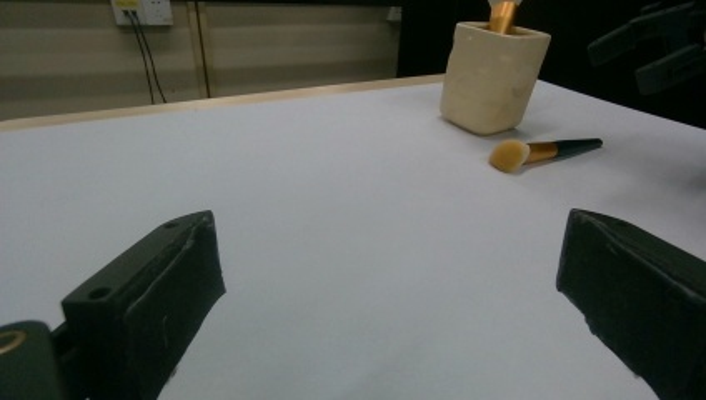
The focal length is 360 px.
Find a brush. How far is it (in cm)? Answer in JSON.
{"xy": [540, 150], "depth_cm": 36.3}
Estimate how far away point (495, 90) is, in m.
0.38
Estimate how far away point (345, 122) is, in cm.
41.9
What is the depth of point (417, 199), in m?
0.29
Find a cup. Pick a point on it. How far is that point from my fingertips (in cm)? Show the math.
Where the fingertips would meet: pixel (384, 224), depth: about 11.4 cm
Cup: pixel (490, 79), depth: about 37.9 cm
Forward = object depth - fingertip depth = 37.9 - 11.4 = 26.5 cm
Right of the fingertips: about 13.4 cm
Down from the fingertips: about -13.5 cm
Straight-line distance = sqrt(forward^2 + right^2 + down^2) = sqrt(26.5^2 + 13.4^2 + (-13.5)^2) = 32.6 cm
